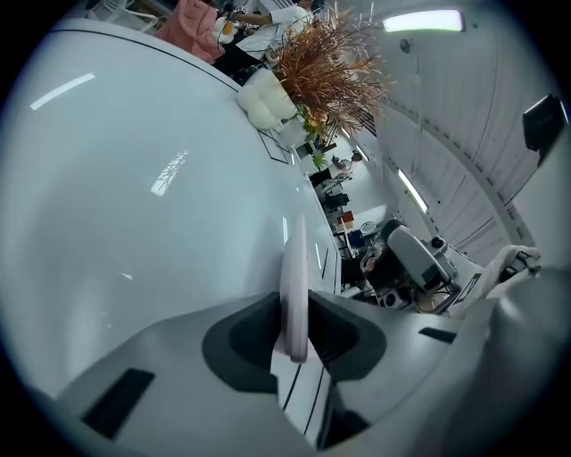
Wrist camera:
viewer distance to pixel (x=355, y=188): 4.407 m
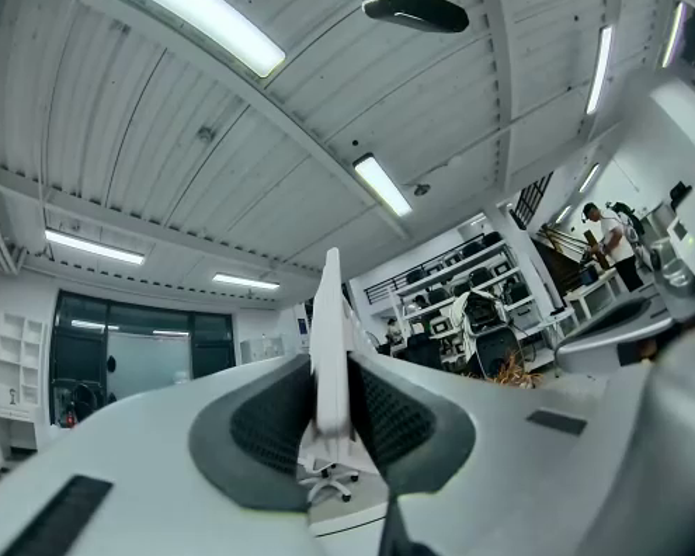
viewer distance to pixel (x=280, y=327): 4.759 m
